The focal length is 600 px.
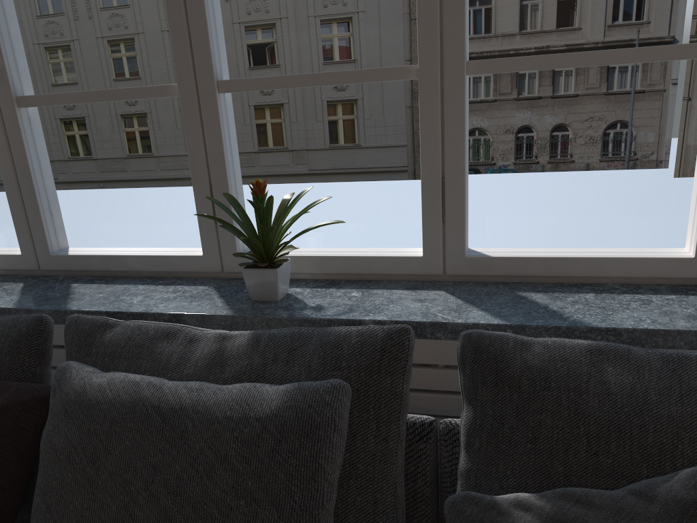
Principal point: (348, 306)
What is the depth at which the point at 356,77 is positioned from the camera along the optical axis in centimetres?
159

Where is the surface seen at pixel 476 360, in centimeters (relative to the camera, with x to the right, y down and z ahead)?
(24, 10, 113)

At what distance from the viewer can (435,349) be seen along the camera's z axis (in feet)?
4.74

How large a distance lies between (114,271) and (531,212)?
46.7 m

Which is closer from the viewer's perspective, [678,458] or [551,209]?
[678,458]

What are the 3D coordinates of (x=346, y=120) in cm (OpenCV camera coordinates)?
(-22, -1729, 5579)

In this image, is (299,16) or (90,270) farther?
(299,16)

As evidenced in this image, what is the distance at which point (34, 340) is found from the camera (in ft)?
4.62

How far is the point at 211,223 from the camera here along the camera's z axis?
1833mm

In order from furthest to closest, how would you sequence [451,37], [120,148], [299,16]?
[120,148] → [299,16] → [451,37]

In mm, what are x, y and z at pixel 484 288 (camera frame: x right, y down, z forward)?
(369, -50, 1628)

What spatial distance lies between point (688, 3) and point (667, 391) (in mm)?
24679

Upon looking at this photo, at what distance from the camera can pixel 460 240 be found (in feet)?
5.43

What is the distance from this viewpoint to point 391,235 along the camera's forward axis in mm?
47362

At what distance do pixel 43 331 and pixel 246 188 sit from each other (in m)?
58.3

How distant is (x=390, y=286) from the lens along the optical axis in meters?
1.70

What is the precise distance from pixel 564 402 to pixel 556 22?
55.3m

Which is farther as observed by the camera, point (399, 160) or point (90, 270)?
point (399, 160)

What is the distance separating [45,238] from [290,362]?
1.23 metres

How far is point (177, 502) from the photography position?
3.64 ft

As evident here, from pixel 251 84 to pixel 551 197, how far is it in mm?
48741

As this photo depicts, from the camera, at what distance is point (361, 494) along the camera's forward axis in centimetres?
117

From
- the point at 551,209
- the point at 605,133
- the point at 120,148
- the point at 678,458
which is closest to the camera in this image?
the point at 678,458
